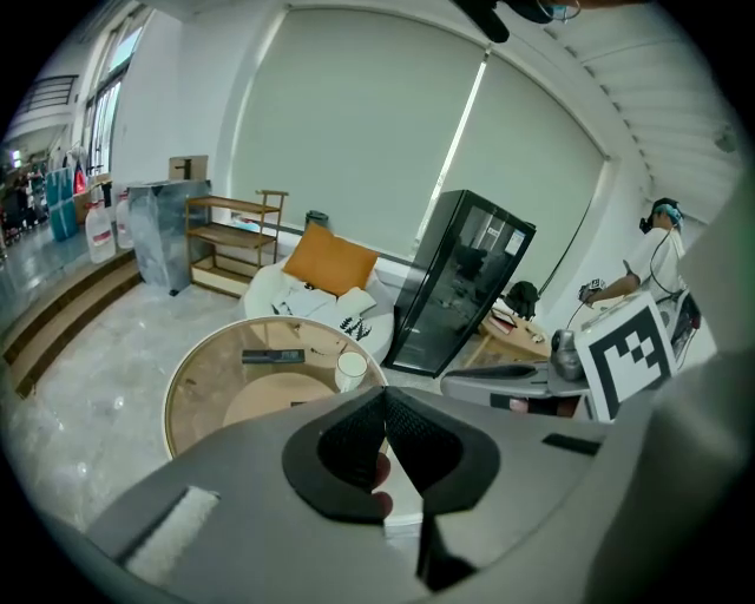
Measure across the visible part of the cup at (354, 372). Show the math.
True size ≈ 6.9 cm
Opposite edges: (335, 372), (365, 372)
Size in the image = 365 − 335 = 30 px
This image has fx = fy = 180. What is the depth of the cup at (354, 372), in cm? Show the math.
Distance from the camera = focal length × true size ÷ size in the image = 180 × 6.9 ÷ 30 = 41.4 cm
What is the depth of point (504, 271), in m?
0.701
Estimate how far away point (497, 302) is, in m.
1.670
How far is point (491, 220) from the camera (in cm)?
60.3
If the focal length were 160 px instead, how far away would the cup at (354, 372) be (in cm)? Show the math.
Distance from the camera = focal length × true size ÷ size in the image = 160 × 6.9 ÷ 30 = 36.8 cm
